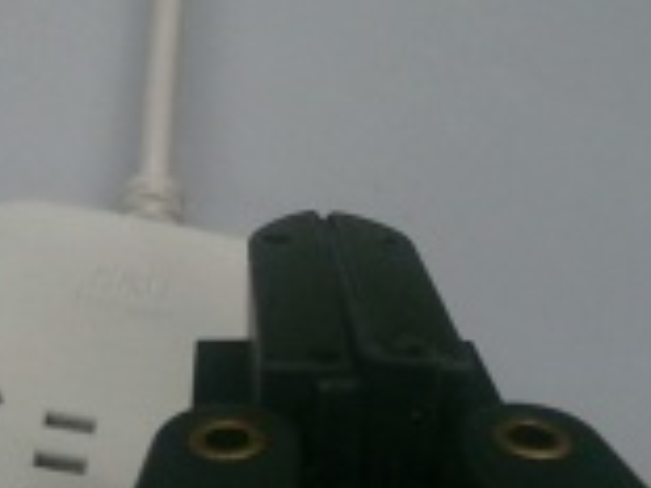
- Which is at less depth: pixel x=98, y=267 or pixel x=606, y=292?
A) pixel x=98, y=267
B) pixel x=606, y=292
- A) pixel x=98, y=267
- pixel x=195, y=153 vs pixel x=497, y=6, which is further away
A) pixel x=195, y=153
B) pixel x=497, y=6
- B) pixel x=497, y=6
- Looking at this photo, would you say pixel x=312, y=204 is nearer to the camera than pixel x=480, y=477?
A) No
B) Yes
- A) No
